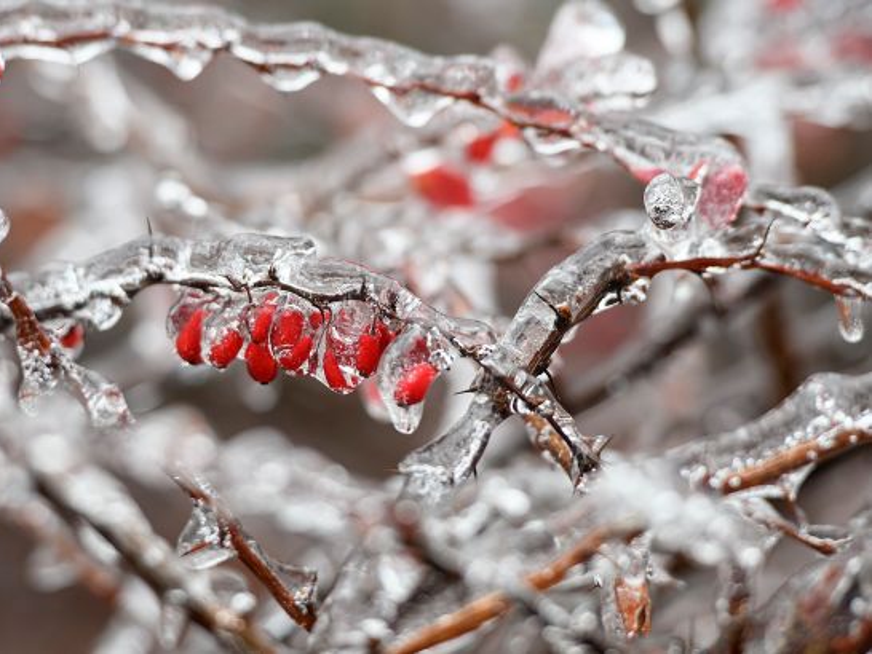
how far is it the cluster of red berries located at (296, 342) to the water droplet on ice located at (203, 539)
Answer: 41mm
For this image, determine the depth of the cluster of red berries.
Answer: 301mm
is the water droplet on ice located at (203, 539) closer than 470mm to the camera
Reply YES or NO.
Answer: YES
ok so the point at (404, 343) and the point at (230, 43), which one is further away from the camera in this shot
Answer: The point at (230, 43)
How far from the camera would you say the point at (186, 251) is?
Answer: 305mm
